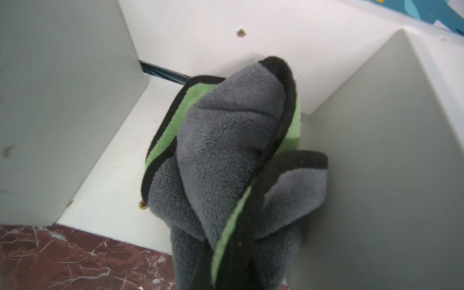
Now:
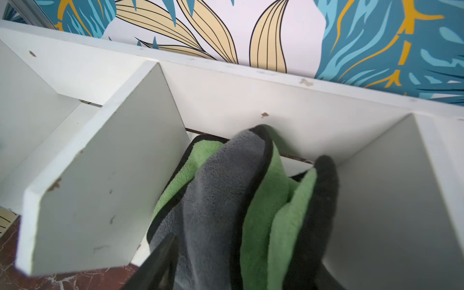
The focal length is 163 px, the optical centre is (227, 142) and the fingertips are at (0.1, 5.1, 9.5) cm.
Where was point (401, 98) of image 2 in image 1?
[390, 11]
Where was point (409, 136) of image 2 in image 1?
[400, 57]
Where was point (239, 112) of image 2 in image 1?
[211, 34]
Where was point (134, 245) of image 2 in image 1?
[62, 202]
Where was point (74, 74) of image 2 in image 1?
out of view
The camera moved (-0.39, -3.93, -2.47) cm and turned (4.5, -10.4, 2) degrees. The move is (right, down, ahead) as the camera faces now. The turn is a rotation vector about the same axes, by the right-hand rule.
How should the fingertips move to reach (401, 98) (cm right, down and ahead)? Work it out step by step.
Same point in image 1: (390, 11)
Lens distortion: small
With the camera's turn undone = (390, 11) rotated by (-4.5, 10.4, -2) degrees = (442, -2)
Parallax in y = -2 - 98 = -100 px
Pixels from centre = -2 - 142 = -144 px
Depth = (focal length * move down - pixels from centre * move ahead) / parallax = (163 * (-3.93) - (-144) * (-2.47)) / (-100) = (-640.59 - 355.68) / (-100) = -996.27 / (-100) = 10.0 cm
Right of the camera ≈ 10.7 cm
Down from the camera ≈ -2.5 cm
From the fingertips = (right, down, depth) - fingertips = (10.7, -2.5, 10.0) - (0.1, 5.1, 9.5) = (10.6, -7.6, 0.5) cm
Is that point where the fingertips would close? no
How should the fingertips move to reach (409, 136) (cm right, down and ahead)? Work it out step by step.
Same point in image 1: (400, 57)
Lens distortion: small
With the camera's turn undone = (400, 57) rotated by (-4.5, 10.4, -2) degrees = (464, 46)
Parallax in y = 46 - 136 = -90 px
Pixels from centre = 46 - 142 = -96 px
Depth = (focal length * move down - pixels from centre * move ahead) / parallax = (163 * (-3.93) - (-96) * (-2.47)) / (-90) = (-640.59 - 237.12) / (-90) = -877.71 / (-90) = 9.8 cm
Right of the camera = (x - centre x) * depth / focal length = (409 - 227) * 9.8 / 163 = 10.9 cm
Down from the camera = (y - centre y) * depth / focal length = (136 - 142) * 9.8 / 163 = -0.4 cm
From the fingertips = (right, down, depth) - fingertips = (10.9, -0.4, 9.8) - (0.1, 5.1, 9.5) = (10.8, -5.5, 0.3) cm
Is that point where the fingertips would close? no
